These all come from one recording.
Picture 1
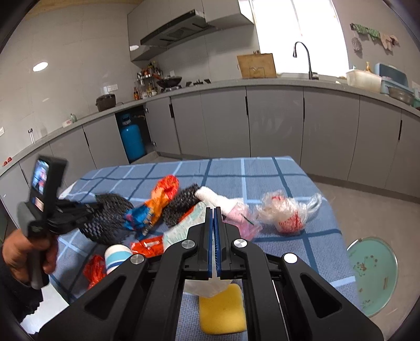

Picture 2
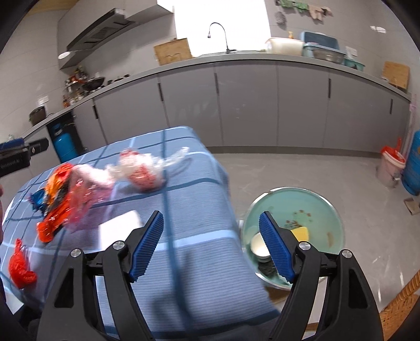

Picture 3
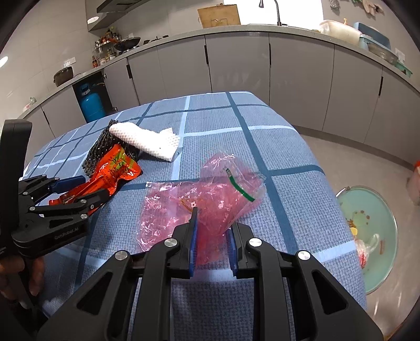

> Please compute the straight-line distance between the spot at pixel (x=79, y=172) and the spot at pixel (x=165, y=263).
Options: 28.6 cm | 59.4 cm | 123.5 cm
28.6 cm
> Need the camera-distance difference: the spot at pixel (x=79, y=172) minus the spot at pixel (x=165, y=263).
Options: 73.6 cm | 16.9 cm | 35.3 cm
16.9 cm
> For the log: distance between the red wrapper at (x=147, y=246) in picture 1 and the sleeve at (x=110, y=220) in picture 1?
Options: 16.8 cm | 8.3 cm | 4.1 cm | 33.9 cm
8.3 cm
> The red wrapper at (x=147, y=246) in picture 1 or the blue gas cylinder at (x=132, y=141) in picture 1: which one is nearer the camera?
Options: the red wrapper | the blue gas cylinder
the red wrapper
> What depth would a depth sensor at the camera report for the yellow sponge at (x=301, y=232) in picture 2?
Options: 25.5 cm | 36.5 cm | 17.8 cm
36.5 cm
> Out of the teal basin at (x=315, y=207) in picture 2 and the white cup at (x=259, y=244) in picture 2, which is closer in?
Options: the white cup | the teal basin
the teal basin
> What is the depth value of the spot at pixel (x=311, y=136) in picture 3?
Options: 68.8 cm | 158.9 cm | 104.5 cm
104.5 cm
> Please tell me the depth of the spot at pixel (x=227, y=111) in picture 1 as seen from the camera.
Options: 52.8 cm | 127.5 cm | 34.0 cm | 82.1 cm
127.5 cm
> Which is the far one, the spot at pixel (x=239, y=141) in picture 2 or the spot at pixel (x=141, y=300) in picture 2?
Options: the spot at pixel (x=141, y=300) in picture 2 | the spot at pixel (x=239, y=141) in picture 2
the spot at pixel (x=239, y=141) in picture 2
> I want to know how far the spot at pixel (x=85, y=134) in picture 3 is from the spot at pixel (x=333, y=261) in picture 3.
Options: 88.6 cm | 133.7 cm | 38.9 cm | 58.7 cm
58.7 cm
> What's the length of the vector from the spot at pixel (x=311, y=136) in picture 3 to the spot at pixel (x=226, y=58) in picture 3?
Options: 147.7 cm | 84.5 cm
84.5 cm
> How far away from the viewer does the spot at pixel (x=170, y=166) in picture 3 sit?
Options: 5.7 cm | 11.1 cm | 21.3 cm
21.3 cm
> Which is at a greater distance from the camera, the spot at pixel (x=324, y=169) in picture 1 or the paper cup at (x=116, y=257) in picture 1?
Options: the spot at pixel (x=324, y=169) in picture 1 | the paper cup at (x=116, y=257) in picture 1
the spot at pixel (x=324, y=169) in picture 1
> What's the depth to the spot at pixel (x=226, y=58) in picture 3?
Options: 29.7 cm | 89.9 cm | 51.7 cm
89.9 cm
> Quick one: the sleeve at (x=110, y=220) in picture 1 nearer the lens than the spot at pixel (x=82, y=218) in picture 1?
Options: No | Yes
No
